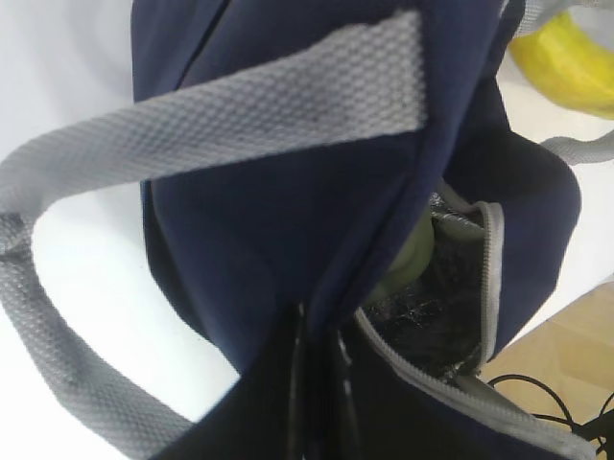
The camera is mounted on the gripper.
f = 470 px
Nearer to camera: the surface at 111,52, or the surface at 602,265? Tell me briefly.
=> Pretty sure it's the surface at 111,52.
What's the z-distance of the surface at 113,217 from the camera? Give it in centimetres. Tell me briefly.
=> About 25.5 cm.
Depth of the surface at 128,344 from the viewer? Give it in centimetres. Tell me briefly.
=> It's 26.3 cm away.
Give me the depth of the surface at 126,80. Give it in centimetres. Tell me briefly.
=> Depth: 25.1 cm.
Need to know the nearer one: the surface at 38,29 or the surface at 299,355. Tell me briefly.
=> The surface at 299,355 is in front.
